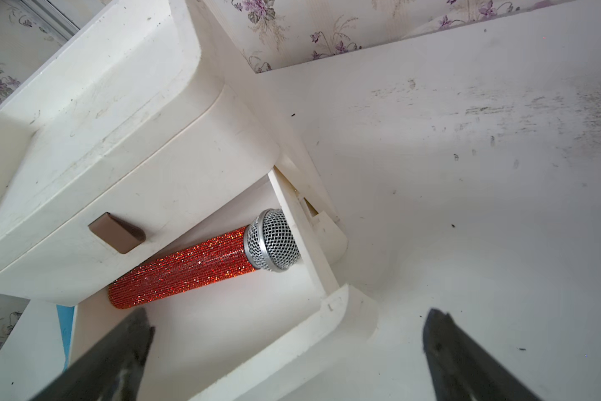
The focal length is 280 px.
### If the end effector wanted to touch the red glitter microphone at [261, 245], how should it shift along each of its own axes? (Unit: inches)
0.7 inches to the left, 2.8 inches down, 4.6 inches forward

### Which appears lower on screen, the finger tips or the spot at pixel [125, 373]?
the spot at pixel [125, 373]

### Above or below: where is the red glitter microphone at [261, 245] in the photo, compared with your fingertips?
above

